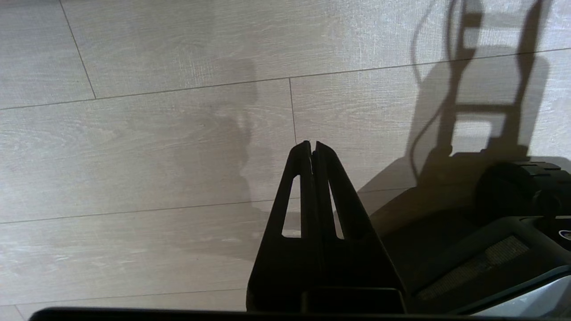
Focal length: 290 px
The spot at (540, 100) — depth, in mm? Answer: That's 415 mm.
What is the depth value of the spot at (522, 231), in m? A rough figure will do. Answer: Roughly 0.28 m.
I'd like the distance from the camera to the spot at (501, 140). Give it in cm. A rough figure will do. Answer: About 44 cm.
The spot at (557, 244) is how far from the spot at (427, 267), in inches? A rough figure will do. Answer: That's roughly 5 in.
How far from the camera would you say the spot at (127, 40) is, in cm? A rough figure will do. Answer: 39 cm from the camera.
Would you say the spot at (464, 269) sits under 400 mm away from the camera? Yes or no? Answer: Yes.
